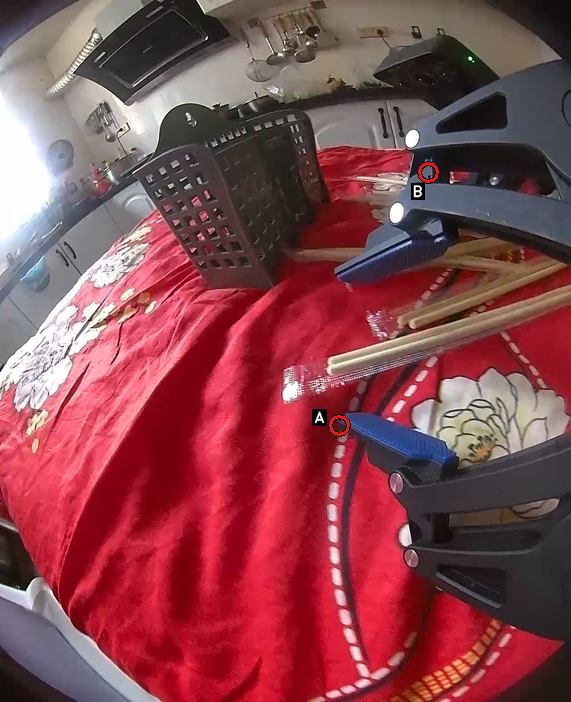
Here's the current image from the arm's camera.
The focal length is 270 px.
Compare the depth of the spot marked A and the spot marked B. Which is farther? The more distant is the spot marked A.
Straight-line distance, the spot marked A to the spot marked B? Around 105 mm.
